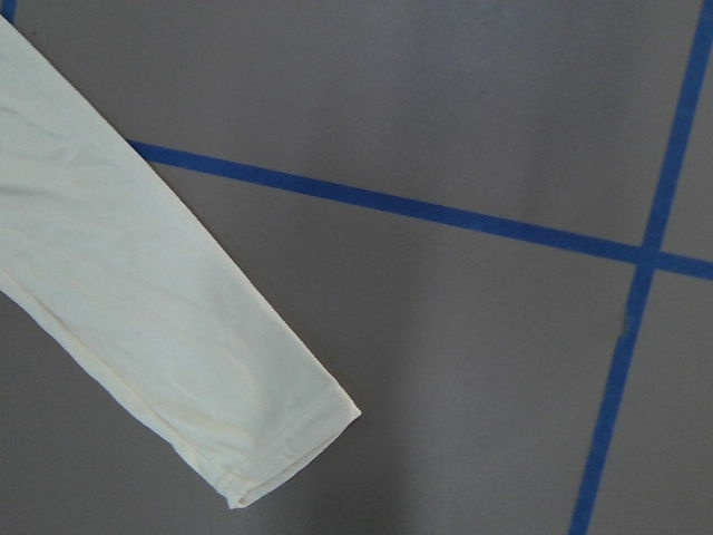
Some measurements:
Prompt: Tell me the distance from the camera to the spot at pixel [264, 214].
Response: The range from the camera to the spot at pixel [264, 214] is 30.5 centimeters.

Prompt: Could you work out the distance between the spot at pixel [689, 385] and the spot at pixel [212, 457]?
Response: The Euclidean distance from the spot at pixel [689, 385] to the spot at pixel [212, 457] measures 27.8 centimeters.

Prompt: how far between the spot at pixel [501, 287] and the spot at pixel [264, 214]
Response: A string stretched from the spot at pixel [501, 287] to the spot at pixel [264, 214] would measure 14.4 centimeters.

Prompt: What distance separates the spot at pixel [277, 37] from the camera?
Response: The camera depth at the spot at pixel [277, 37] is 29.8 centimeters.

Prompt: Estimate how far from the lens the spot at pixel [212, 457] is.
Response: Looking through the camera, the spot at pixel [212, 457] is about 31.4 centimeters away.

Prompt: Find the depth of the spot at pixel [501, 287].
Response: The spot at pixel [501, 287] has a depth from the camera of 29.2 centimeters.

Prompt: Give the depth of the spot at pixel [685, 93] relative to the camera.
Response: In camera coordinates, the spot at pixel [685, 93] has a depth of 27.5 centimeters.

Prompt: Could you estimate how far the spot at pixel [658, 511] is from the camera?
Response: In this image, the depth of the spot at pixel [658, 511] is roughly 28.9 centimeters.

